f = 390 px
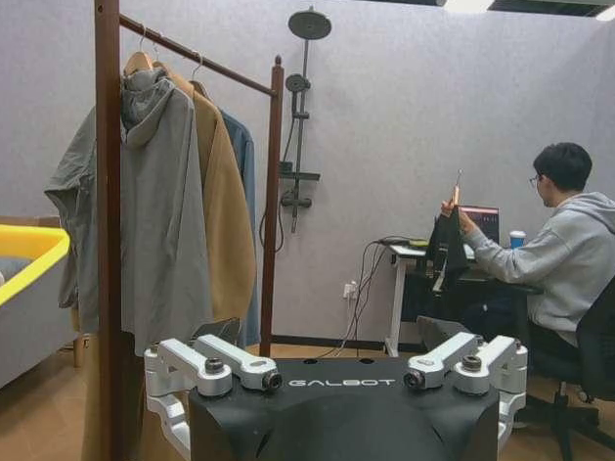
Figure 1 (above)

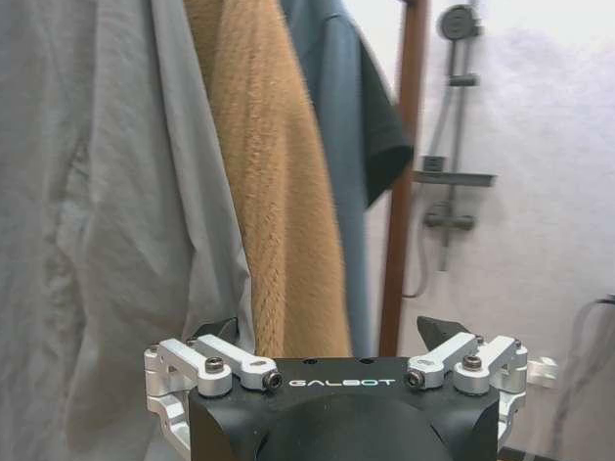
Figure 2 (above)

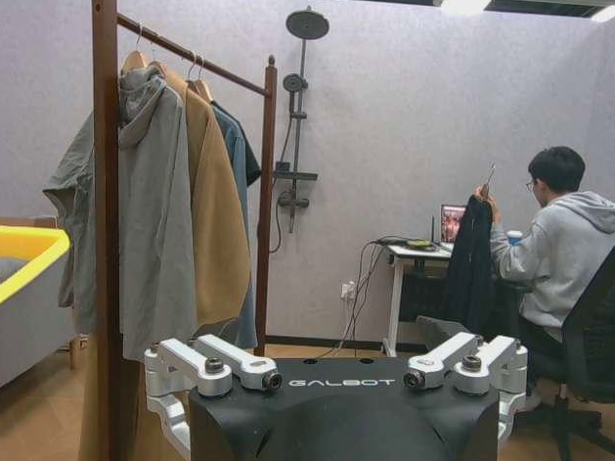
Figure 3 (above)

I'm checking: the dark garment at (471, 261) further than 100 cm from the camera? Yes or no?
yes
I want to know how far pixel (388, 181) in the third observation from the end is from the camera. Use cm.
It's 243 cm away.
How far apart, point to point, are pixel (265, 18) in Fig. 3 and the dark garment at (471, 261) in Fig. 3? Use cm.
Approximately 184 cm.
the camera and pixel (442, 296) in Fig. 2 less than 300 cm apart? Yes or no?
yes
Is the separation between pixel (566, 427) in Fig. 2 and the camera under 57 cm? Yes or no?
no
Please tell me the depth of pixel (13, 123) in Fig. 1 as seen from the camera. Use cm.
Pixel (13, 123) in Fig. 1 sits about 230 cm away.
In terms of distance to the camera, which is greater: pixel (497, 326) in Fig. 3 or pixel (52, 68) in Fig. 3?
Pixel (52, 68) in Fig. 3, by depth.
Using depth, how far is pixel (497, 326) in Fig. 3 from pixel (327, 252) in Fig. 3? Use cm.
Around 111 cm, point to point.
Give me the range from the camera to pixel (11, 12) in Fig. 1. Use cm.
Somewhere near 224 cm.
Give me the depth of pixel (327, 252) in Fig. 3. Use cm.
It's 248 cm away.
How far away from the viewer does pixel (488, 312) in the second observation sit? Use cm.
Maybe 150 cm.
